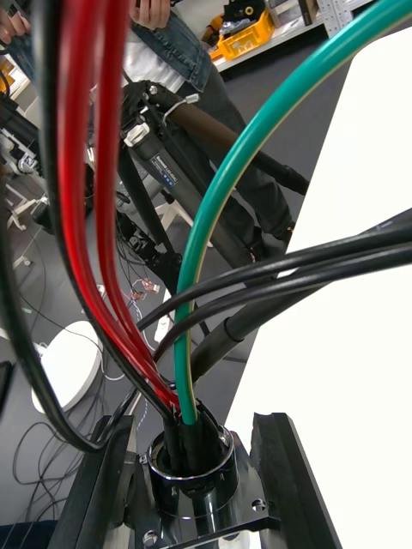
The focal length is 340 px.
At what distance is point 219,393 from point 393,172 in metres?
1.151

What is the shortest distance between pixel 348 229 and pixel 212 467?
48.2 cm

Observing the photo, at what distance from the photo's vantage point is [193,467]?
0.086m

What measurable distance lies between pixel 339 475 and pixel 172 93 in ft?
2.223

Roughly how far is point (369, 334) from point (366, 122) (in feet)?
1.345

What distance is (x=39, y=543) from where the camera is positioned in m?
1.015

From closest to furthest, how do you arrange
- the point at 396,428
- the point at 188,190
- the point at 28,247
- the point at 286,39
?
the point at 396,428
the point at 188,190
the point at 286,39
the point at 28,247

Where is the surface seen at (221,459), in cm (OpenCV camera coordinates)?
(0.5, 4.9, 8.8)

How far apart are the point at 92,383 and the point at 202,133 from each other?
4.997 feet

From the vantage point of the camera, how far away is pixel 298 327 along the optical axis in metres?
0.465

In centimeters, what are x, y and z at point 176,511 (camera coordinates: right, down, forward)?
(-0.7, 5.8, 8.1)

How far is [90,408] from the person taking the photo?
5.609 feet

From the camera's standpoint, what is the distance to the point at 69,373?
72.86 inches

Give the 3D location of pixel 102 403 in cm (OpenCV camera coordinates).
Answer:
(-50.5, 65.7, 168.6)

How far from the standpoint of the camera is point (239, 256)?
0.680 meters

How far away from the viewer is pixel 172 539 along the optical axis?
0.250 ft

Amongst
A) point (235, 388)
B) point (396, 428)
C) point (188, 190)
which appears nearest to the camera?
point (396, 428)

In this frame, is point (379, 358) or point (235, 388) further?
point (235, 388)

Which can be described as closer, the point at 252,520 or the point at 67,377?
the point at 252,520

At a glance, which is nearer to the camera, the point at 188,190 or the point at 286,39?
the point at 188,190

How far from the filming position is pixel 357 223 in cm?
49.9

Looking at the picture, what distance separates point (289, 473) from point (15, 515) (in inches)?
77.27

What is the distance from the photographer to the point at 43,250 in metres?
2.960
